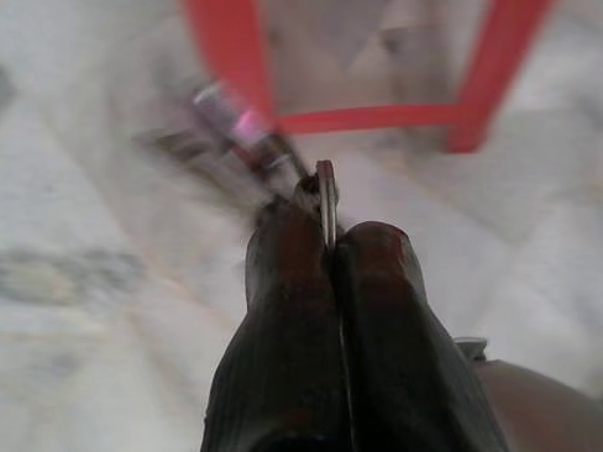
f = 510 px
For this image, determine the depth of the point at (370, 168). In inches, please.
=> 27
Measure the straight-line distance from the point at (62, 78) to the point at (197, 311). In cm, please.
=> 45
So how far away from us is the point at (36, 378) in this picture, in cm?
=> 71
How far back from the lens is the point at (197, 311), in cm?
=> 69
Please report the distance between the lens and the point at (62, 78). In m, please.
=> 0.81
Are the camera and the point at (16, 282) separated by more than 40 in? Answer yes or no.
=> No.
